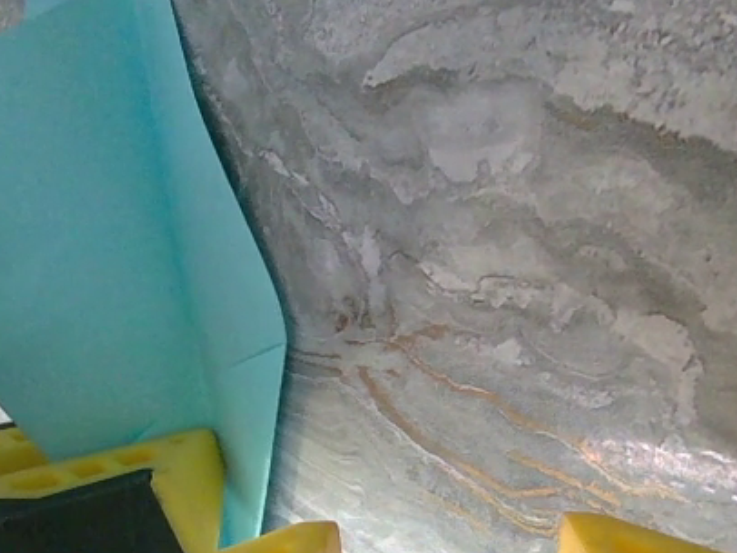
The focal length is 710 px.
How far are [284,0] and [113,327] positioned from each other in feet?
0.322

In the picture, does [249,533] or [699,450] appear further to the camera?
[249,533]

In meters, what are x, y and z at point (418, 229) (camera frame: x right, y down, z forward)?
(0.009, -0.009, 0.131)

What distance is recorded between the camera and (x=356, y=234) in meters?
0.144

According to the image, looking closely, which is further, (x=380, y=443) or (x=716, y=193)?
(x=380, y=443)

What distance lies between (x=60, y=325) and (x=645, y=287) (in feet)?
0.485

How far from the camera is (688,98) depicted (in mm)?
89

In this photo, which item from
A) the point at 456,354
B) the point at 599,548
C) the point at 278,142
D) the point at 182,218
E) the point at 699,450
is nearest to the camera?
the point at 599,548

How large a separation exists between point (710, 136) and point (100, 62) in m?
0.154

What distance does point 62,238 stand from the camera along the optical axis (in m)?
0.188

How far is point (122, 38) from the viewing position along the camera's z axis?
0.611ft

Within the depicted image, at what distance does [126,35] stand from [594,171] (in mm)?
134

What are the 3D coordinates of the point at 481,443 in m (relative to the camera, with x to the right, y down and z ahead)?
(0.022, 0.032, 0.133)

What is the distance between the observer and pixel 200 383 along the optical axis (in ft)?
0.664

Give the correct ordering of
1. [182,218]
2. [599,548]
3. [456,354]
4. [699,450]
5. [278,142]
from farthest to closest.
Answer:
[182,218] > [278,142] > [456,354] > [699,450] > [599,548]

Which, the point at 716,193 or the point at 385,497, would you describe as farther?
the point at 385,497

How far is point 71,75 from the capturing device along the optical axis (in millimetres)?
187

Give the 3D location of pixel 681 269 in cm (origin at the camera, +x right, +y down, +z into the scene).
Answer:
(4.4, -0.1, 9.6)

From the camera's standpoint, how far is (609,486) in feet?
0.375

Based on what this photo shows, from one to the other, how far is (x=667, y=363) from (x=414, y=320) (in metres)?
0.051

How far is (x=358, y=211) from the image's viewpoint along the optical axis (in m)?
0.142

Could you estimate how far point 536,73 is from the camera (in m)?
0.105

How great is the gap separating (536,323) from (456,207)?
2.4 centimetres
